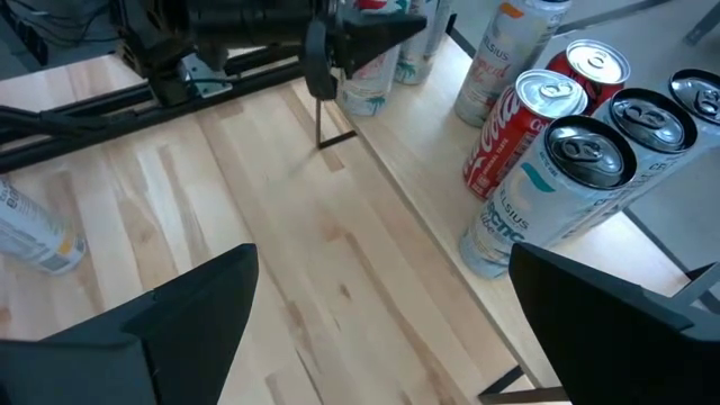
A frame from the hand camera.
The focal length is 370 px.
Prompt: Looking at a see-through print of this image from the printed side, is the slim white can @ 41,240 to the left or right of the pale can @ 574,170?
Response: Left.

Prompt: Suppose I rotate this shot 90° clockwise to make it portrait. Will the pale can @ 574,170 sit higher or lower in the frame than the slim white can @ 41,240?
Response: Lower.

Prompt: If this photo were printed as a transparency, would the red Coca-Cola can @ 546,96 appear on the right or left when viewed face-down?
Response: Left.

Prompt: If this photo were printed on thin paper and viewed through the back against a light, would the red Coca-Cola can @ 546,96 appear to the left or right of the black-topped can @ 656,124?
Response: Right.

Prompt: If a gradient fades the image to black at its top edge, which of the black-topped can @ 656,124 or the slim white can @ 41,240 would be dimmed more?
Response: The black-topped can.

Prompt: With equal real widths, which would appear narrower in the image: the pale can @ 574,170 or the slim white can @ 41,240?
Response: The slim white can.

